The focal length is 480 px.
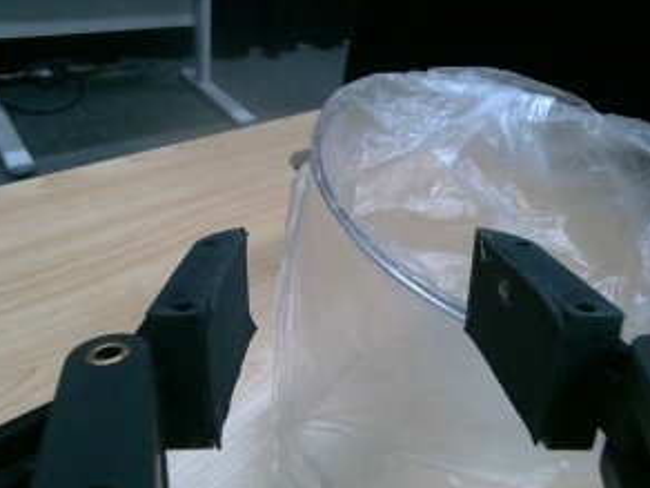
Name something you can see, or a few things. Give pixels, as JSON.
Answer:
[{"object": "thin transparent plastic bag", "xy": [553, 183]}]

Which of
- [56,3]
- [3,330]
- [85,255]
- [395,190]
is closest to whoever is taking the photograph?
[395,190]

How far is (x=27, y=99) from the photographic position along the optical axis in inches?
64.09

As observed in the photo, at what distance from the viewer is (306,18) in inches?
90.99

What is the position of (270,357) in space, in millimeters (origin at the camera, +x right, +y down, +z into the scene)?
(-33, 68, 289)

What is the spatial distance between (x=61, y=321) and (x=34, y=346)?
2.0 cm

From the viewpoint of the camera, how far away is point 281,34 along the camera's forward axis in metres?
2.269

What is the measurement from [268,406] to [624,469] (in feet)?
0.716

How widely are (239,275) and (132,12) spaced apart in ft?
5.960

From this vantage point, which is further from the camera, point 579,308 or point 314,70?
point 314,70

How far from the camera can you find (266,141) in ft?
1.538

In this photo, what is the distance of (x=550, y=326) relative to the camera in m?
0.073

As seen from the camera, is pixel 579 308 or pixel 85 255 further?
pixel 85 255

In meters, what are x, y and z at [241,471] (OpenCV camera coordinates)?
(-0.041, 0.112, 0.237)

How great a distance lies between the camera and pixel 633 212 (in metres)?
0.211

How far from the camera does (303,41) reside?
2383mm

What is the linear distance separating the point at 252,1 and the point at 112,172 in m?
1.983

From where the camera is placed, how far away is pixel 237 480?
23.3 cm
